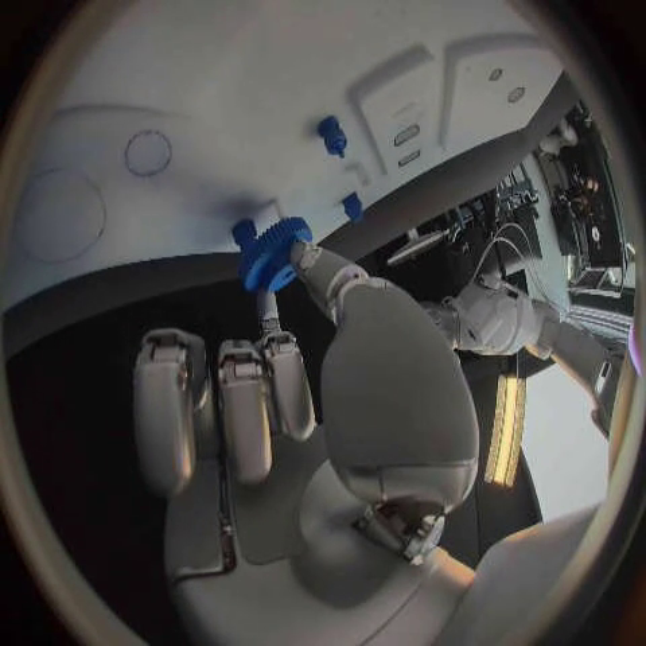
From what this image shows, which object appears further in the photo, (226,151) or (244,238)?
(244,238)

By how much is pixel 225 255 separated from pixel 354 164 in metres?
0.160

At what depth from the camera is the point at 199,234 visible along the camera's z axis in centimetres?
12.8

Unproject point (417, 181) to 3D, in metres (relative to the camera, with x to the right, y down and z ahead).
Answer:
(0.146, -0.166, 0.212)

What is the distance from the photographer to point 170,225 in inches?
3.82

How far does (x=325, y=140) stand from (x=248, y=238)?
0.094m

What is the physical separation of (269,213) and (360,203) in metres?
0.101

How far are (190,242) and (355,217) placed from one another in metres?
0.170

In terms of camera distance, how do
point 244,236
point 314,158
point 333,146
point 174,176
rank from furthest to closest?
1. point 244,236
2. point 314,158
3. point 333,146
4. point 174,176

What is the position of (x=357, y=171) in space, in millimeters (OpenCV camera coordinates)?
(38, -115, 149)

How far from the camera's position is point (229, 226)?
5.64 inches

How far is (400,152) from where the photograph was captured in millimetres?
125

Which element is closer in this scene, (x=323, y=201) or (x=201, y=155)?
(x=201, y=155)

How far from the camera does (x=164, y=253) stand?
11.8 centimetres

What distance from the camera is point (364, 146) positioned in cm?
11.7

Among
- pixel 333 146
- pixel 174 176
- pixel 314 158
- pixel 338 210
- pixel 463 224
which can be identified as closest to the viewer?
pixel 174 176

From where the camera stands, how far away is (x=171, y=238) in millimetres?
110

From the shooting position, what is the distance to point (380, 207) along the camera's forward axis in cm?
26.5

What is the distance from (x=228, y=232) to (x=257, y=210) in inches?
1.32

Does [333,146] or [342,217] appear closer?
[333,146]

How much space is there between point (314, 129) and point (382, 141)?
57mm

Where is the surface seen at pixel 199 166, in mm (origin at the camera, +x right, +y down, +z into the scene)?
(-66, -70, 75)

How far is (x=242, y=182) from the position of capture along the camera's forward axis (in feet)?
0.345
